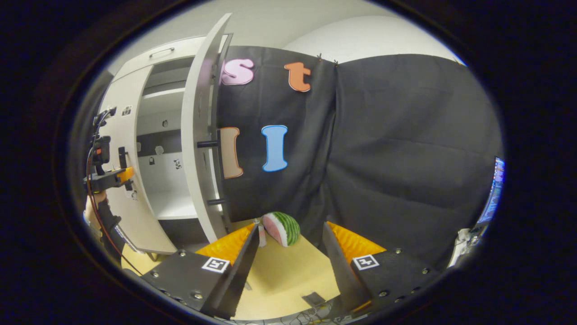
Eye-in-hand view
Which sits closer to the camera, the surface at (x=273, y=91) or the surface at (x=260, y=261), in this frame? Answer in JSON. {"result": "surface at (x=260, y=261)"}
Find the distance between the surface at (x=277, y=180) and the camera. Measure in mm. Roughly is fine. Answer in JSON. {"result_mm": 811}
camera to the surface at (x=350, y=123) distance pls
Measure in mm. Roughly is fine. Answer in JSON. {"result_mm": 734}
How far from the camera would you say the surface at (x=290, y=128) is? Measure in mm. Roughly is fine. Answer in JSON. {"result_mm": 767}
The surface at (x=356, y=224) closer than the surface at (x=309, y=228)? Answer in JSON. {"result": true}
How far off is the surface at (x=260, y=261) from the surface at (x=350, y=123)? Measure in mm. Roughly is fine. Answer in JSON. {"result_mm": 911}
How far do you reckon the surface at (x=277, y=180) is from the surface at (x=290, y=128)? Measure in mm. Roughly is fine. Answer in JSON. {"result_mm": 333}
